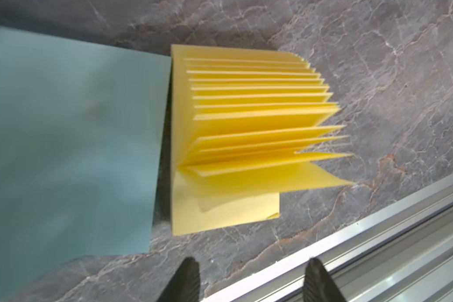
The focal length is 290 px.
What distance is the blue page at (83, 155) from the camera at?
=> 10.0 cm.
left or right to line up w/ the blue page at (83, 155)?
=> Left.
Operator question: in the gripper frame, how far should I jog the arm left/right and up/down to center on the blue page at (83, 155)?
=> 5.6 cm to the left, 2.9 cm up.
